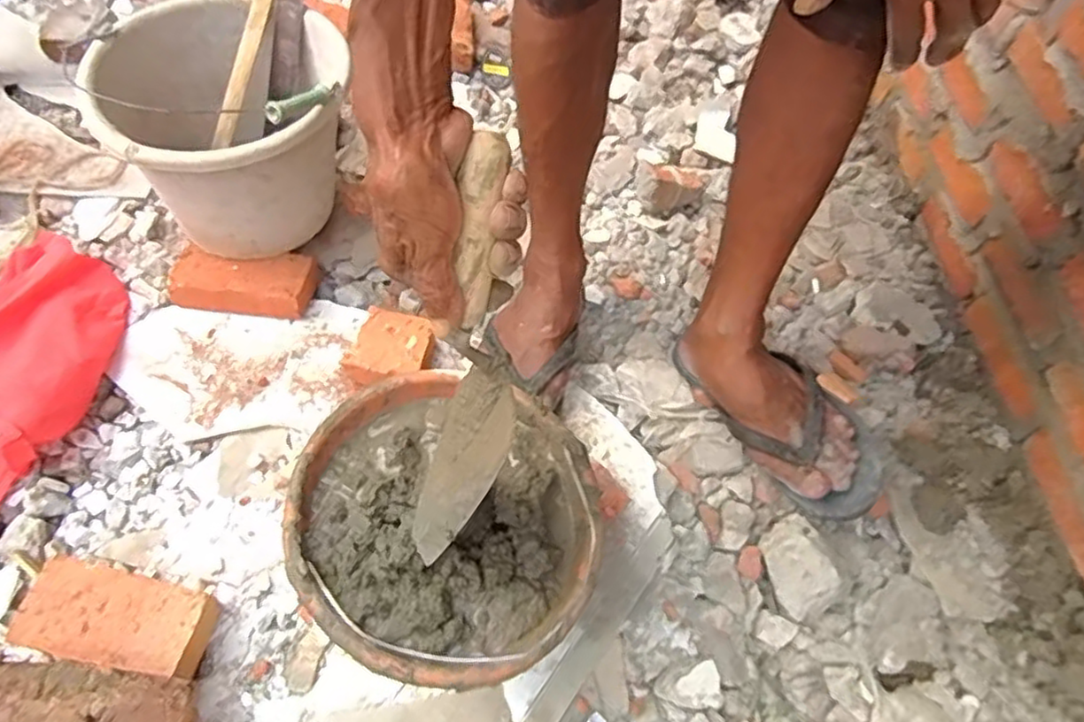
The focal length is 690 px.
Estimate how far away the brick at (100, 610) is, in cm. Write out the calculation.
Edge pixels: (25, 592), (207, 646)
True size ≈ 17.0 cm
Size in the image = √((207 − 25)² + (646 − 592)²) = 190 px
Depth = focal length × true size / size in the image = 690 × 17.0 / 190 = 61.7 cm
